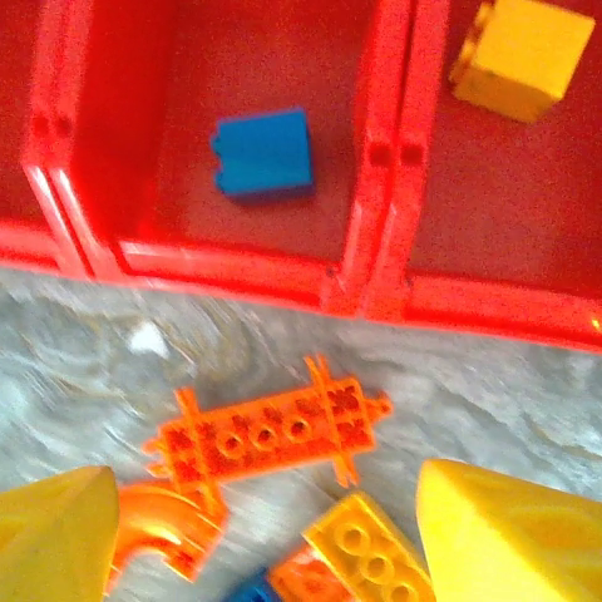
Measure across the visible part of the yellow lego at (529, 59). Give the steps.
True size ≈ 4.4 cm
Endpoints: (467, 33), (571, 78)
Size in the image = √((571 − 467)² + (78 − 33)²) = 113 px
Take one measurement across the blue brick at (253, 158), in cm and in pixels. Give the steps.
True size ≈ 3.8 cm
Endpoints: (221, 163), (309, 151)
Size in the image = √((309 − 221)² + (163 − 151)²) = 89 px
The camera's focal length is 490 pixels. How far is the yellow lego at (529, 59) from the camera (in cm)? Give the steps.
Depth = focal length × true size ÷ size in the image = 490 × 4.4 ÷ 113 = 19.1 cm
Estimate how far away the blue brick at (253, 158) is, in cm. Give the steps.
Depth = focal length × true size ÷ size in the image = 490 × 3.8 ÷ 89 = 20.9 cm
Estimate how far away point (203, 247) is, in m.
0.20
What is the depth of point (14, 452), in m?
0.27
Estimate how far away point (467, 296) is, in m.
0.19
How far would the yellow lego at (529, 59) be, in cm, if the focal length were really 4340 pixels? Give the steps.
Depth = focal length × true size ÷ size in the image = 4340 × 4.4 ÷ 113 = 169.0 cm
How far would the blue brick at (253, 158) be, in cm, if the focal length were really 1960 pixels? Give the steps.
Depth = focal length × true size ÷ size in the image = 1960 × 3.8 ÷ 89 = 83.7 cm
